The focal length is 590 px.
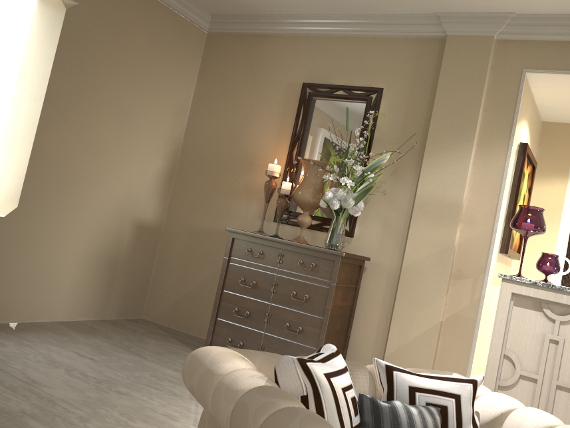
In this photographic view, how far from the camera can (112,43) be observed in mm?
3813

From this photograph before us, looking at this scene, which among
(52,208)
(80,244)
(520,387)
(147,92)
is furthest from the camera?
(147,92)

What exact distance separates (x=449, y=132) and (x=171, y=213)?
217 cm

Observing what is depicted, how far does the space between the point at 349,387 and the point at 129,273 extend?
330 centimetres

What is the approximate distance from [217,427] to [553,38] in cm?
303

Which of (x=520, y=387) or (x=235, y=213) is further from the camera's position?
(x=235, y=213)

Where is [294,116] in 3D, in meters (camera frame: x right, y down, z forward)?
(0.07, -0.69, 4.11)

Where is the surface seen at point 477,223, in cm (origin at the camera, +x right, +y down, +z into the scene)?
(113, 6, 343)

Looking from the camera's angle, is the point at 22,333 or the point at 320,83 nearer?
the point at 22,333

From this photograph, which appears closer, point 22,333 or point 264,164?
point 22,333

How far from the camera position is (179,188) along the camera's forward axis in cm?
452

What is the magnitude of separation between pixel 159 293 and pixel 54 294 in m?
0.87

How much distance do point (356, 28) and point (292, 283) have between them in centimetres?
178

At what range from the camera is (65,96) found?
141 inches

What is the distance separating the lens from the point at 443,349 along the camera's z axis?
343cm

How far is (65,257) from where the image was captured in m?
3.79

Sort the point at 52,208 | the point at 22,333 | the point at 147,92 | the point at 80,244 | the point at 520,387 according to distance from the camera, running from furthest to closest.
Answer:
the point at 147,92
the point at 80,244
the point at 52,208
the point at 22,333
the point at 520,387

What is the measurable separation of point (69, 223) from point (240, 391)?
9.62 feet

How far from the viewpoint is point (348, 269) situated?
348cm

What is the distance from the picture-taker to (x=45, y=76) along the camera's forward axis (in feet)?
11.4

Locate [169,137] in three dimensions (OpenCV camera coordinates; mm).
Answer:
(-869, -576, 4430)

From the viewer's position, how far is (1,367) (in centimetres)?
269

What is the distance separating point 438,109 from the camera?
11.7 ft
